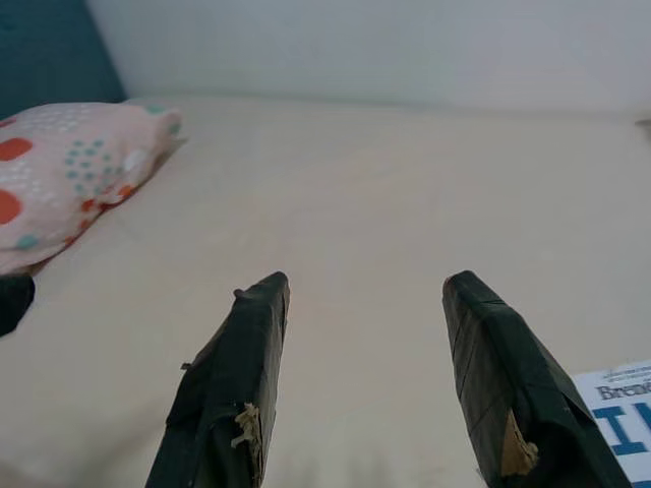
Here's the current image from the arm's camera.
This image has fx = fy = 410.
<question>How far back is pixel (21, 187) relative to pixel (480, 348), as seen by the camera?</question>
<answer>51.4 centimetres behind.</answer>
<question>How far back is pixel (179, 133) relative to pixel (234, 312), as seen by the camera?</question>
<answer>81.1 centimetres behind.</answer>
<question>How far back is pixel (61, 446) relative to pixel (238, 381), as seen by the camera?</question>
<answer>33.5 centimetres behind.</answer>
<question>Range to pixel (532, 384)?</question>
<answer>I'd estimate 6.4 centimetres.</answer>
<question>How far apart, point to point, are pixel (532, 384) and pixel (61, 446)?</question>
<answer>Close to 47.4 centimetres.</answer>
